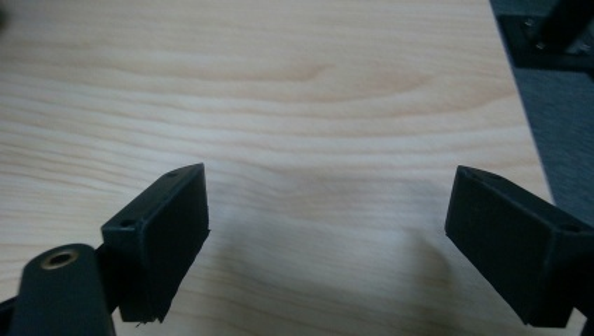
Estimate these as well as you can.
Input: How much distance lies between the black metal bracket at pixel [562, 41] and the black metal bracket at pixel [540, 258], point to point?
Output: 135.6 cm.
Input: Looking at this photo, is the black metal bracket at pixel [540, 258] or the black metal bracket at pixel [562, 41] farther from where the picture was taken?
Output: The black metal bracket at pixel [562, 41].
